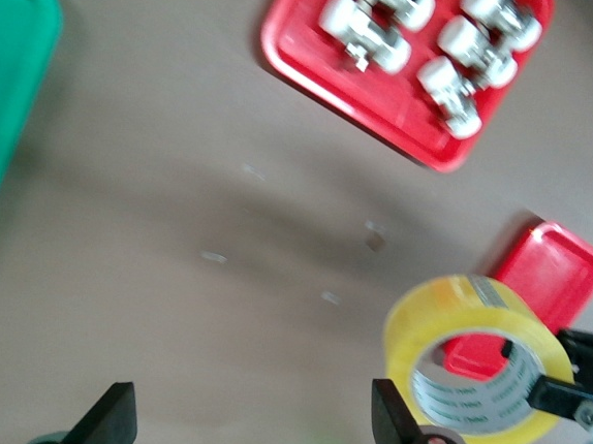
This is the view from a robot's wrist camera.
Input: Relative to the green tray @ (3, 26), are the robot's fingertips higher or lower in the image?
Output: lower
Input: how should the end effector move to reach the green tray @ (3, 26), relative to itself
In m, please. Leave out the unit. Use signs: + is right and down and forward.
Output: -0.252, -0.241, 0.232
